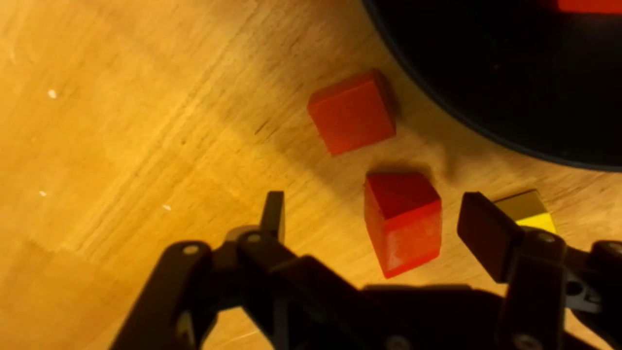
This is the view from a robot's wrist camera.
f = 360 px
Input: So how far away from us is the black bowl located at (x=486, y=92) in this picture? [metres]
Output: approx. 0.113 metres
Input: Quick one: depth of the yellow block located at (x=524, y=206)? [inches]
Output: approx. 7.0 inches
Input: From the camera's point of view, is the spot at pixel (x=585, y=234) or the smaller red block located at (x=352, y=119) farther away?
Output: the spot at pixel (x=585, y=234)
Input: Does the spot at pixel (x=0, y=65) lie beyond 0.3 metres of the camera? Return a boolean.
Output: false
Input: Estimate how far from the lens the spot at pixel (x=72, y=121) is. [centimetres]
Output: approx. 20.3 centimetres
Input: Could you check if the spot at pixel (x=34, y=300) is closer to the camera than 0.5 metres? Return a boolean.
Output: true
